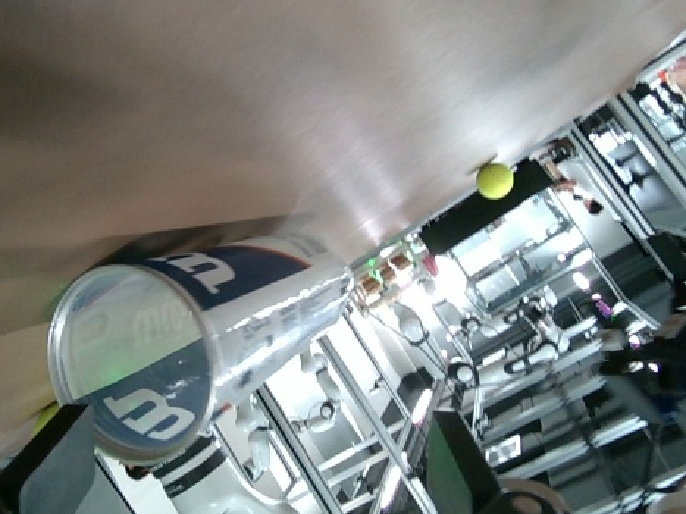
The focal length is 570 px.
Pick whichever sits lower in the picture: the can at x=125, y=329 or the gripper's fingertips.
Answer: the gripper's fingertips
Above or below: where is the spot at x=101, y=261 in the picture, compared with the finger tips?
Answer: above
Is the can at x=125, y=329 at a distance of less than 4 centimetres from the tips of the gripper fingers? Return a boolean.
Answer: false
